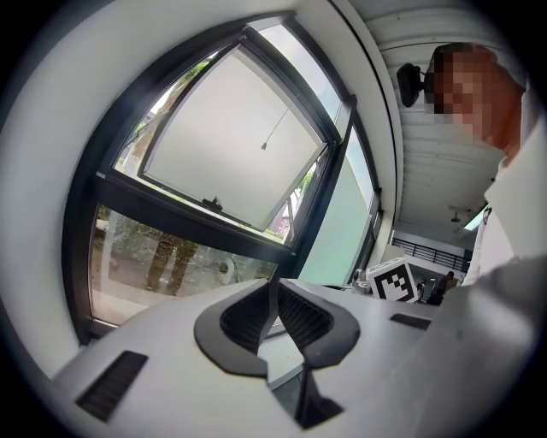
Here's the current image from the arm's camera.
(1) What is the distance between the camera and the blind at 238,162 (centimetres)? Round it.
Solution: 66 centimetres
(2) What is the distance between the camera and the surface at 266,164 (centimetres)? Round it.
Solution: 73 centimetres
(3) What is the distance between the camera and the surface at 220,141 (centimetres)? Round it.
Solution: 56 centimetres
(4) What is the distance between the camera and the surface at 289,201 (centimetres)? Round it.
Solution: 86 centimetres
